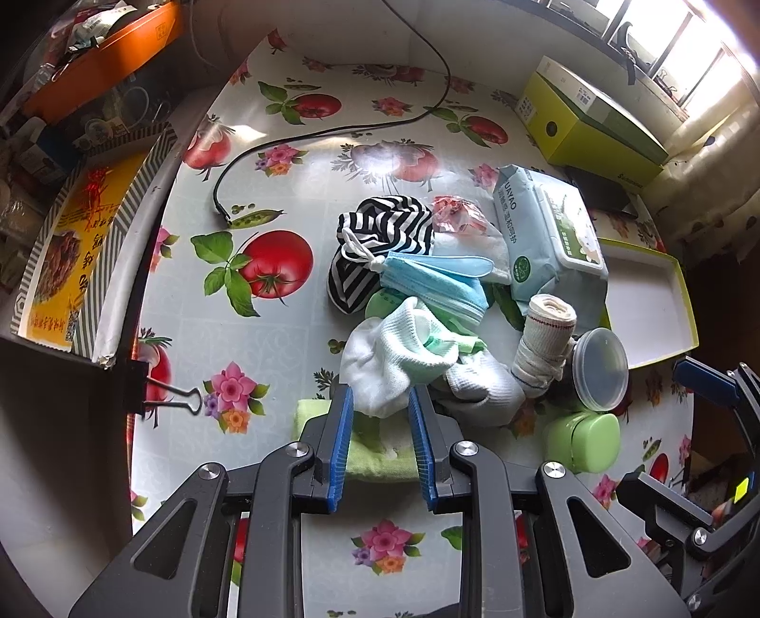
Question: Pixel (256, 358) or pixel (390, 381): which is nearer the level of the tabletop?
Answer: pixel (256, 358)

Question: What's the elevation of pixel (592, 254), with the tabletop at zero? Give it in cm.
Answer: 6.9

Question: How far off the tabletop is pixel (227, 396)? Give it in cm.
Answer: 0.0

